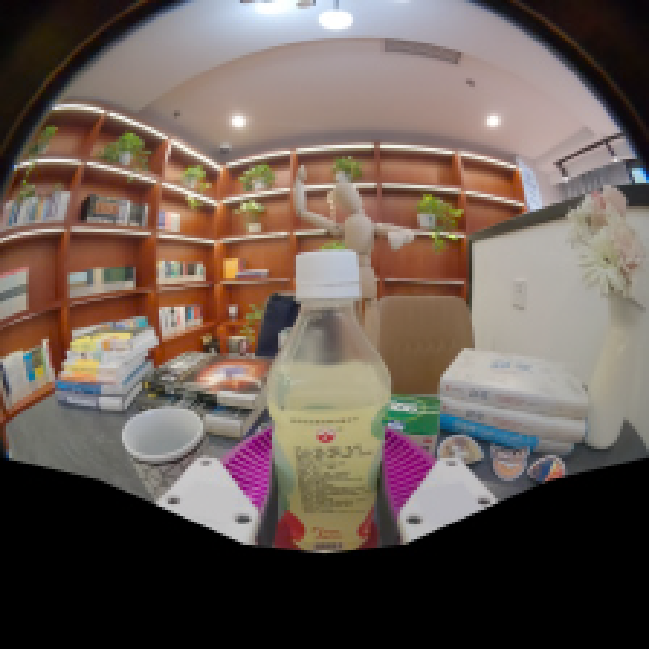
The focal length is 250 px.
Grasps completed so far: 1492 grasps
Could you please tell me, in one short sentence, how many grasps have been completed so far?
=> So far, 1492 grasps have been completed.
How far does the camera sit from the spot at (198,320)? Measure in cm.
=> 233.4 centimetres.
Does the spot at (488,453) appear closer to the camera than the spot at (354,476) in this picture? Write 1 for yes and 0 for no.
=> 0
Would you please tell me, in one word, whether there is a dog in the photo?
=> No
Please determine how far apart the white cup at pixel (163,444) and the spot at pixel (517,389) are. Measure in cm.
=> 39.1 centimetres.
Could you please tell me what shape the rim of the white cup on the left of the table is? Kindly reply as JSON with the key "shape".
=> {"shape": "round"}
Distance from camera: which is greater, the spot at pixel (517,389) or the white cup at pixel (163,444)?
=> The spot at pixel (517,389).
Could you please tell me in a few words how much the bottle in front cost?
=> Can't tell from the photo.
